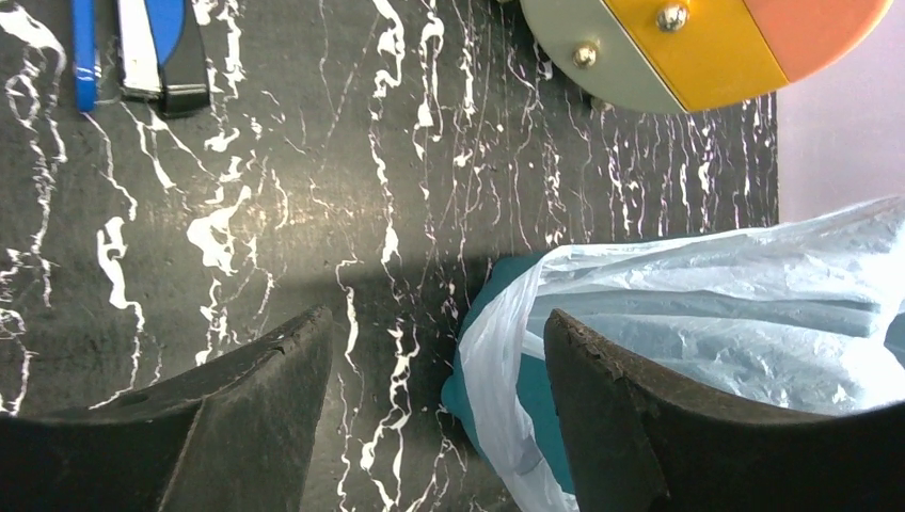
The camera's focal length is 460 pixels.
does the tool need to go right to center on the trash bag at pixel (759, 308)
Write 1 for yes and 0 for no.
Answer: 1
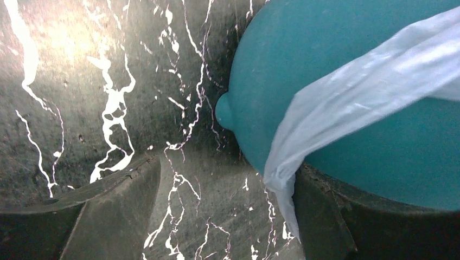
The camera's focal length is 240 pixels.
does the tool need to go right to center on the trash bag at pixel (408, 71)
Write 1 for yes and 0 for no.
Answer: 1
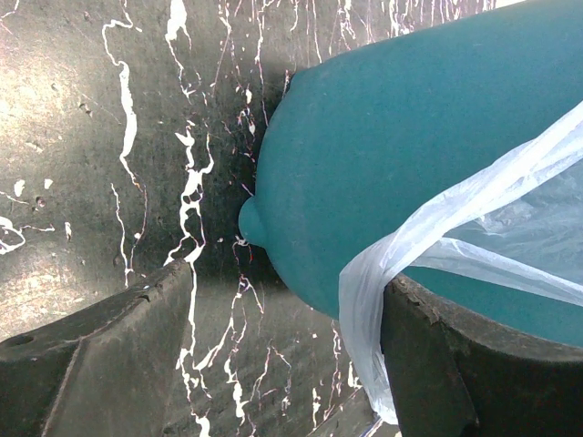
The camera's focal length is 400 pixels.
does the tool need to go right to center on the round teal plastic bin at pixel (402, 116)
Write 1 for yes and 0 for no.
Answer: 1
